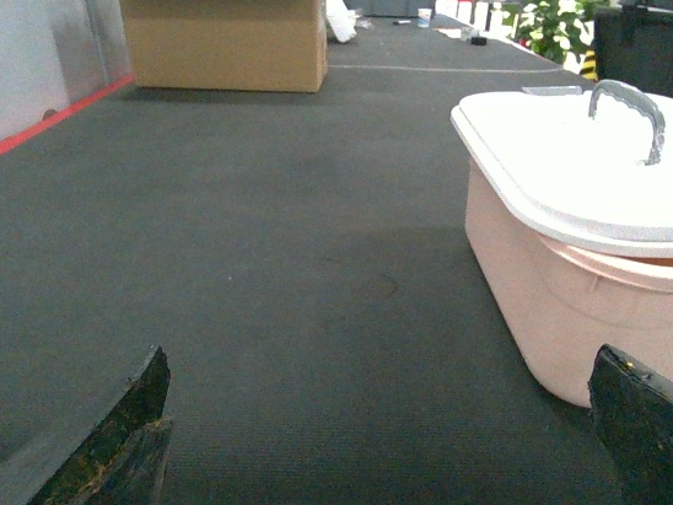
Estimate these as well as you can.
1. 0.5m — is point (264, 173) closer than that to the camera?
no
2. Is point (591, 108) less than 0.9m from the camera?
yes
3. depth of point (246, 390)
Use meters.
about 0.381m
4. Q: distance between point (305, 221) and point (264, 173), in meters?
about 0.177m
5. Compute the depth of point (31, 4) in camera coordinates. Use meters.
about 0.955m
